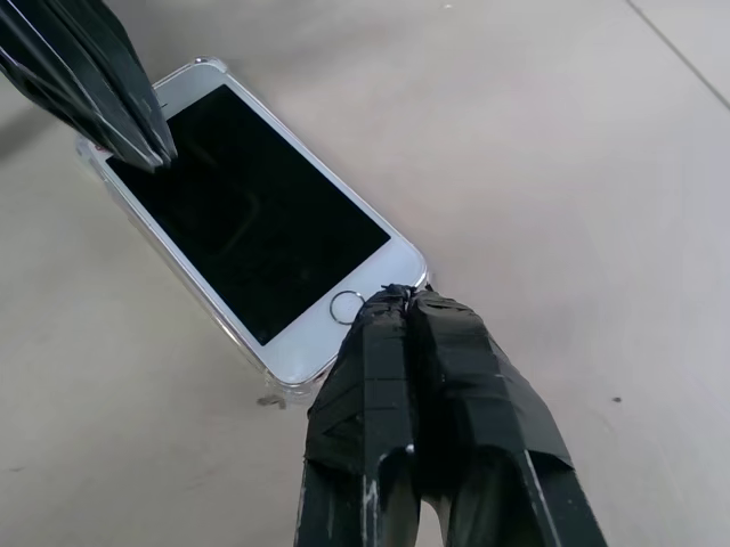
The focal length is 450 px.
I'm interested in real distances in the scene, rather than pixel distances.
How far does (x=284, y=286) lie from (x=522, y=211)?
82 millimetres

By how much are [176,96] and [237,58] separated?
0.029 m

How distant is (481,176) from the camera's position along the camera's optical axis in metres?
0.155

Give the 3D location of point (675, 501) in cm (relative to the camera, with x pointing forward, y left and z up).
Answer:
(11.5, -8.2, -5.9)

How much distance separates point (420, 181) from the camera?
6.04 inches

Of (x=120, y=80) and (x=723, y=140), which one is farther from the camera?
(x=723, y=140)

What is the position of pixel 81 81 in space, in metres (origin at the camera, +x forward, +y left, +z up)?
(0.108, 0.067, 0.047)

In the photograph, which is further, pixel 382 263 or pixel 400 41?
pixel 400 41

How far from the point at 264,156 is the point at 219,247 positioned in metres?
0.036

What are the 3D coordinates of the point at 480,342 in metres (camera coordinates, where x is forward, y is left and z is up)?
(0.070, -0.019, -0.011)

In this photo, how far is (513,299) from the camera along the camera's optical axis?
0.138 m

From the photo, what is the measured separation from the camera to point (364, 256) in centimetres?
13.8

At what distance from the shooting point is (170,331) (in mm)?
133

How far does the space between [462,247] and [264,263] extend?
0.205ft

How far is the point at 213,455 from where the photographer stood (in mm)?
120

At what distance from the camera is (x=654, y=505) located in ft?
0.379

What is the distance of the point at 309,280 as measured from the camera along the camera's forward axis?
0.441 ft

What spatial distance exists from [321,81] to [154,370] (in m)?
0.118

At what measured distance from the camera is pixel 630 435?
122mm

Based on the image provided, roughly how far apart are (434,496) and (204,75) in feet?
0.534
